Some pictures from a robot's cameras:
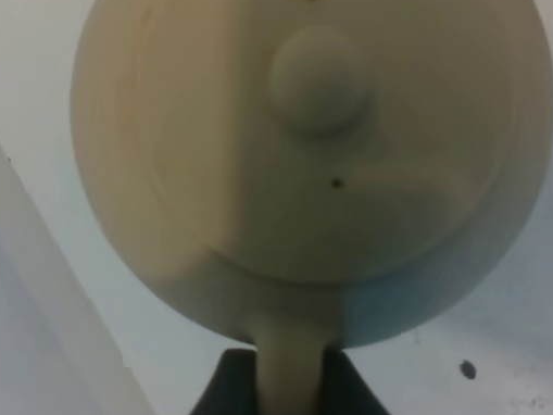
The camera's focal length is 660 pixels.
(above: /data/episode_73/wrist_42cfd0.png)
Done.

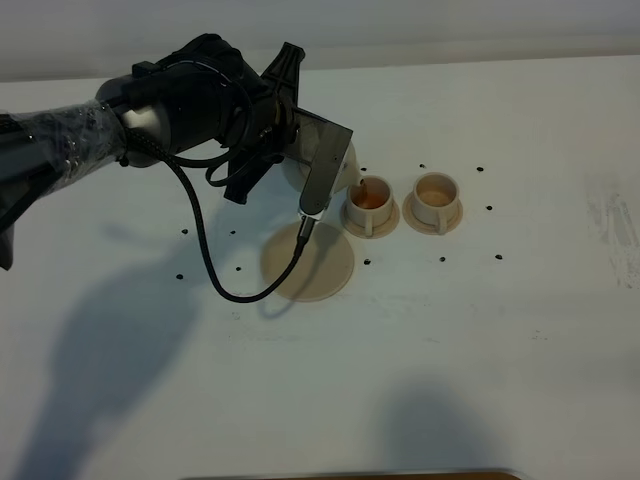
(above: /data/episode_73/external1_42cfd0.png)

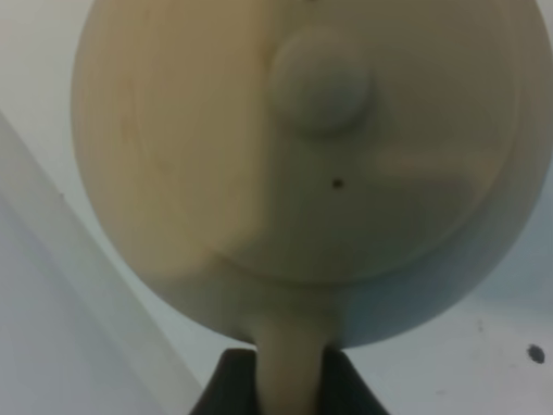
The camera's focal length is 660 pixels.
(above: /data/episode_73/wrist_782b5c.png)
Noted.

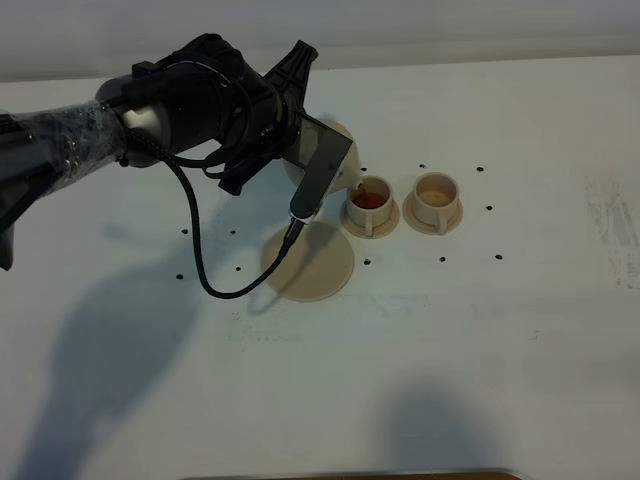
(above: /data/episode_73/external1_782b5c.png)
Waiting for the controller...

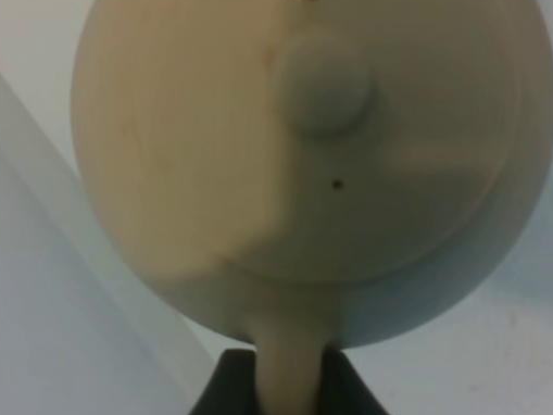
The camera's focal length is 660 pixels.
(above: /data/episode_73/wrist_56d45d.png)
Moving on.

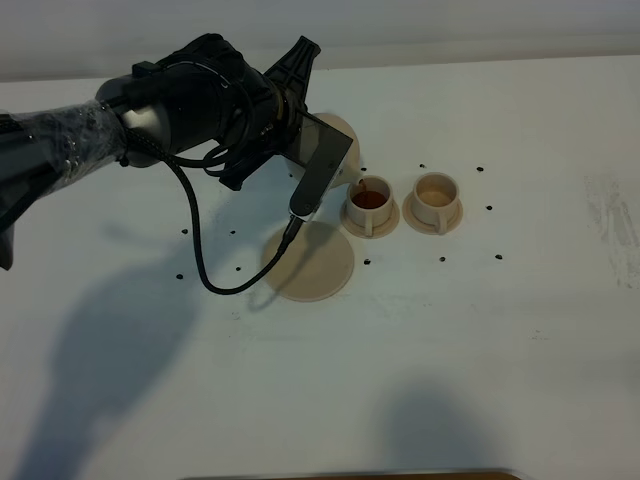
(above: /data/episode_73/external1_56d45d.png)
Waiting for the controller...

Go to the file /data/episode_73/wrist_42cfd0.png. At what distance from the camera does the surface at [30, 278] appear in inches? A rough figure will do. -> 15
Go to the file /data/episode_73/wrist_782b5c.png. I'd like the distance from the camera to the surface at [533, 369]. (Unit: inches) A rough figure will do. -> 9
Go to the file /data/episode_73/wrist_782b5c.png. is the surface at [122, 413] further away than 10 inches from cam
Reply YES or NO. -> YES.
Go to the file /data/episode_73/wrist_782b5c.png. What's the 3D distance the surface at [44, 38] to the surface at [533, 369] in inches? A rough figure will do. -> 10
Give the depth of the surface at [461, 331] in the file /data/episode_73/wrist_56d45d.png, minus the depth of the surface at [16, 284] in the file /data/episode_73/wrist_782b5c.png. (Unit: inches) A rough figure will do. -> -4
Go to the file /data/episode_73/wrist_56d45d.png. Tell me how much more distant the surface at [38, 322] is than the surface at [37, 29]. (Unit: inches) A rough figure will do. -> 2
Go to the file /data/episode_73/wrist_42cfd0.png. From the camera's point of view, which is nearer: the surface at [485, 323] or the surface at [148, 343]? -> surface at [485, 323]
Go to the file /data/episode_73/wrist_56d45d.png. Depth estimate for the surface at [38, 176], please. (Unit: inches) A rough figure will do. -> 15
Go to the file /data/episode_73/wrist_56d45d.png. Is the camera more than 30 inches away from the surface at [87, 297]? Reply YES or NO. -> NO.
